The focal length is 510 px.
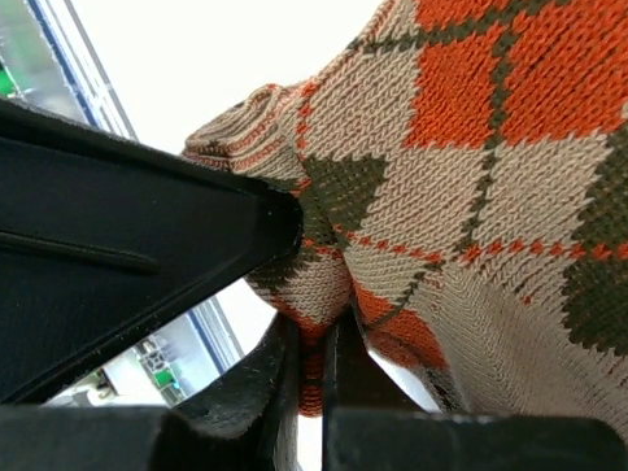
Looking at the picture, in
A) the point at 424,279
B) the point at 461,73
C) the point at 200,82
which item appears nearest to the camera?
the point at 461,73

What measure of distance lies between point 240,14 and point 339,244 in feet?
0.24

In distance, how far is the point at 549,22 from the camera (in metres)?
0.06

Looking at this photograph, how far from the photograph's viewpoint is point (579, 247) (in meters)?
0.07

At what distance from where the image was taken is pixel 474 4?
7.0 cm

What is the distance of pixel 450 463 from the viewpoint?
0.03m

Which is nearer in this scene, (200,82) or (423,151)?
(423,151)

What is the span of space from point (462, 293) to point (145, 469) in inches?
2.82

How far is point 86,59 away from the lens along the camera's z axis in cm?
30.6

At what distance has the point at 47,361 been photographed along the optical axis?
0.10 metres

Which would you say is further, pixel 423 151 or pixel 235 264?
pixel 235 264

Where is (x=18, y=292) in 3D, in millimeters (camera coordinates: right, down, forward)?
(-56, 11, 98)

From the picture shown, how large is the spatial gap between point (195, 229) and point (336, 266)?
0.107 ft

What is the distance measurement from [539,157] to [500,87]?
12 millimetres

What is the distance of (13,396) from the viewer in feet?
0.31

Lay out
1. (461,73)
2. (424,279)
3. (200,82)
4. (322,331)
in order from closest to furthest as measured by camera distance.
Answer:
(461,73)
(424,279)
(322,331)
(200,82)

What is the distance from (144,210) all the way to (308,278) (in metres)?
0.04

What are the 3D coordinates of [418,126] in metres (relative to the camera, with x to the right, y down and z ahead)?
(0.017, -0.018, 0.084)

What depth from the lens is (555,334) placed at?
8.4cm

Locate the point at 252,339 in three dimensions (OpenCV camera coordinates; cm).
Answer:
(-3.5, 5.9, 28.9)

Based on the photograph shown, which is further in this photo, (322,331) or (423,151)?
(322,331)

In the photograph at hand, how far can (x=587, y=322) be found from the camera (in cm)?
7.8
